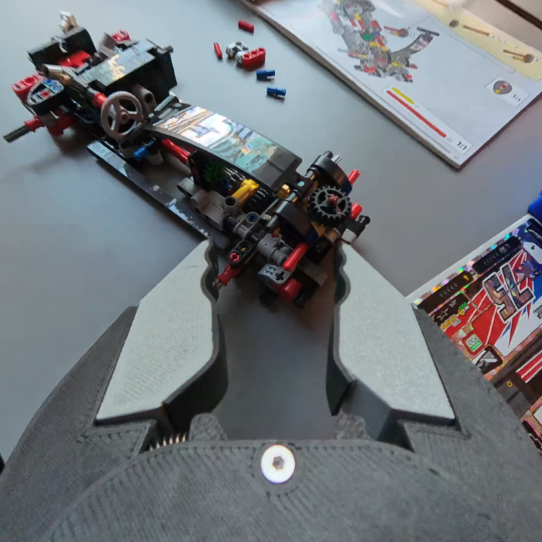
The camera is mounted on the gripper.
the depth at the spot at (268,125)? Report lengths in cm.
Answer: ~22.0cm.
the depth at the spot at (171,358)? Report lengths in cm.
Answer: ~7.4cm.
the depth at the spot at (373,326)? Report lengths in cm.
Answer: ~8.4cm.
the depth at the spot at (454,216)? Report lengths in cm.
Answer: ~20.2cm.
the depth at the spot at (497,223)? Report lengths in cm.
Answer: ~20.2cm.
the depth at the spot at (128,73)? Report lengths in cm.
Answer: ~16.6cm.
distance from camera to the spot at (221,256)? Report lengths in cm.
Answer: ~17.2cm.
